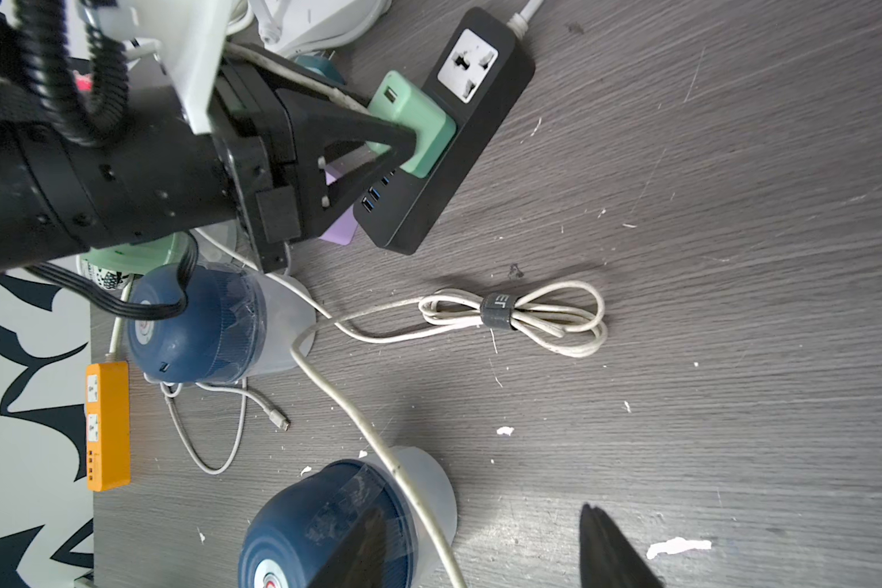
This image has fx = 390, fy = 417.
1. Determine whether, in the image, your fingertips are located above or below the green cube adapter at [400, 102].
below
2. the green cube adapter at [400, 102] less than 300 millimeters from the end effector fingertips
yes
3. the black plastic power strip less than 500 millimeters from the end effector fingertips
yes
